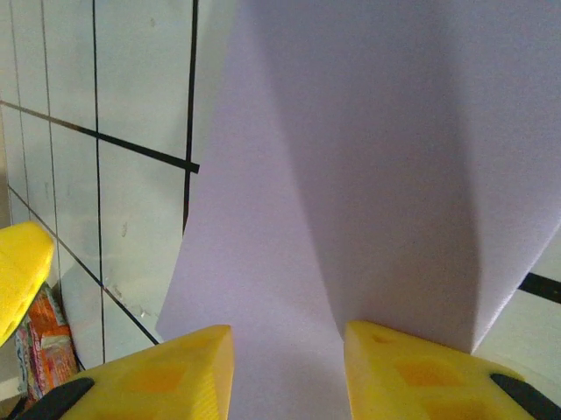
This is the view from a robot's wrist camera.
Ranking the surface at (342, 169) and the surface at (138, 390) by distance from the camera, which comes out farther?

The surface at (342, 169)

Does the surface at (303, 89) sit beyond the 3 inches mark from the camera?

Yes

Tell me if the surface at (102, 120) is nearer to the camera than 10 inches.

Yes

Camera distance of the surface at (466, 152), in inches? Roughly is fine.

3 inches

